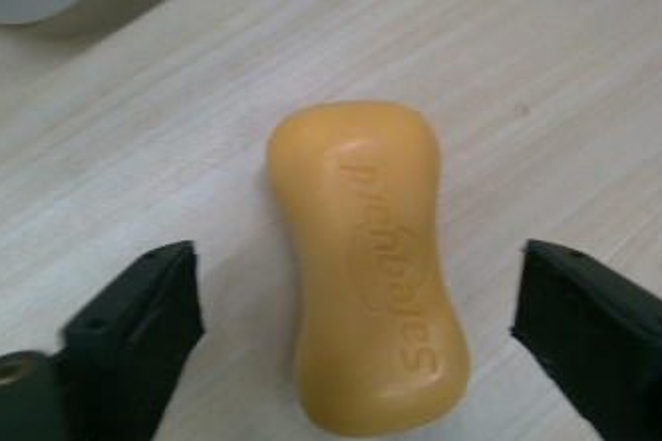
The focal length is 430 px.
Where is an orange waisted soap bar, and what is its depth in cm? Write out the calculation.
Position in the image: (352, 153)
Endpoints: (345, 104), (391, 432)
Apparent size = √((391 - 345)² + (432 - 104)²) = 331 px
Real size ≈ 8.8 cm
Depth = focal length · real size / apparent size = 430 · 8.8 / 331 = 11.4 cm
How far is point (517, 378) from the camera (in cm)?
15.1
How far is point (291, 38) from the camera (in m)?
0.141
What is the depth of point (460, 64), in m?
0.153
